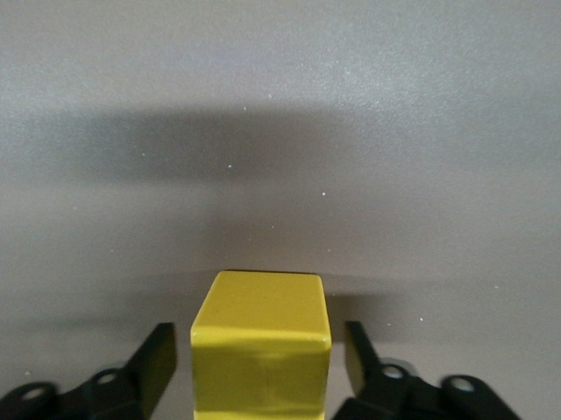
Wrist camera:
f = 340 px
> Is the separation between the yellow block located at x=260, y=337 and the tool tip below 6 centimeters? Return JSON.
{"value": true}
